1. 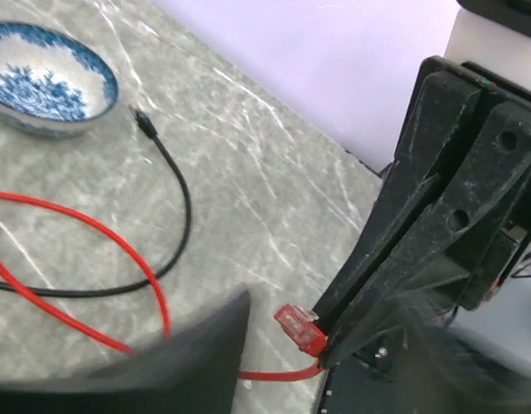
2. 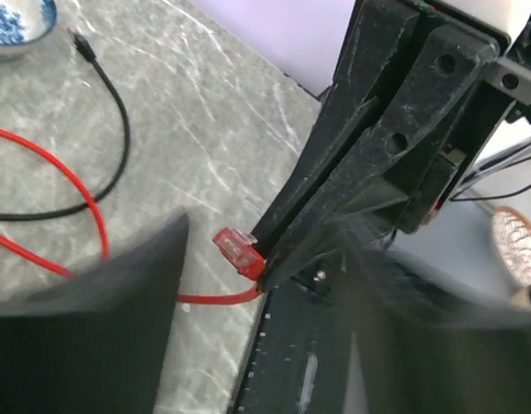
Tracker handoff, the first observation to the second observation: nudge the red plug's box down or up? Up.
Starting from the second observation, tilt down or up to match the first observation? Up.
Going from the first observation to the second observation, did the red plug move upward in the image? Yes.
